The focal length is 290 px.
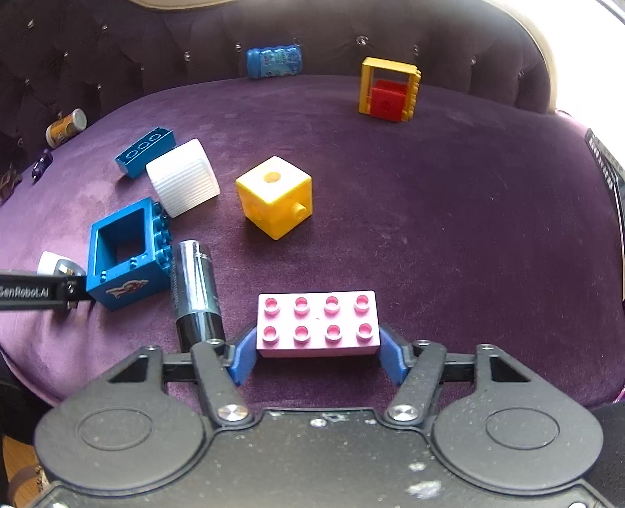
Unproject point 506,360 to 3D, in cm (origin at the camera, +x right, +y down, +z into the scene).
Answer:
(5.8, 3.2, 7.4)

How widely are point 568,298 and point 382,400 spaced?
6.74 inches

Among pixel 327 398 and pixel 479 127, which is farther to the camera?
pixel 479 127

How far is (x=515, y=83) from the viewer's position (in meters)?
0.36

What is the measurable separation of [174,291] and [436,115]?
0.34m

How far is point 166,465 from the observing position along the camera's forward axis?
0.122 ft

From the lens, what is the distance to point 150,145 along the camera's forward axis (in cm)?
23.8

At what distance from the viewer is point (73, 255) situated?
0.630ft

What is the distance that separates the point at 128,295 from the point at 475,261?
0.787 feet

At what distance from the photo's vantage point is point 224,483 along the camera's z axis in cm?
3.7

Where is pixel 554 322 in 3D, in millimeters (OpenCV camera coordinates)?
(171, 46, 158)

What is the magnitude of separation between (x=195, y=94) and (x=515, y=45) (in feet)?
1.75

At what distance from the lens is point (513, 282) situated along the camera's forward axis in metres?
0.18

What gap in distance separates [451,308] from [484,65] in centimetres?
44.5

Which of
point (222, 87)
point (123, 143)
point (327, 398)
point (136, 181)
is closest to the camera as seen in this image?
point (327, 398)

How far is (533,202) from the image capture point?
0.735ft

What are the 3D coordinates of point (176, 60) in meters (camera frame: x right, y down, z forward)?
(-0.251, -0.347, 0.376)

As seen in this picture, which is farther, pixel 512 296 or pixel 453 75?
pixel 453 75

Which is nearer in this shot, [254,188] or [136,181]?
[254,188]

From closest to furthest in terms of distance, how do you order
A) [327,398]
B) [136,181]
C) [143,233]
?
[327,398], [143,233], [136,181]

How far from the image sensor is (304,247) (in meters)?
0.19

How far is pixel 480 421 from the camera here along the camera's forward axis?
0.160 ft

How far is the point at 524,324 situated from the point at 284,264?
16.9 centimetres
